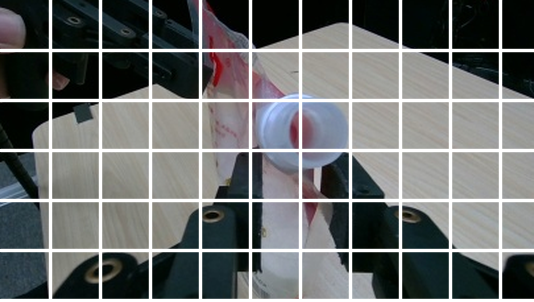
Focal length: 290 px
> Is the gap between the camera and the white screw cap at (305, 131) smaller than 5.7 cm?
No
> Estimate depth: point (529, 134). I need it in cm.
34.4 cm
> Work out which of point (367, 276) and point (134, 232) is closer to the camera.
Point (367, 276)
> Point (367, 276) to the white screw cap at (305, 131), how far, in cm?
20.3 cm
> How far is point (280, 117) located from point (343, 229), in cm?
3.6 cm
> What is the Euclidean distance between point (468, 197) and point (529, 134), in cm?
14.4 cm
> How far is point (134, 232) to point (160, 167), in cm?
8.5 cm
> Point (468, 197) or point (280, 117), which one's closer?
Point (280, 117)
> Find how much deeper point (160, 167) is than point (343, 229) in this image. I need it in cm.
25.4 cm
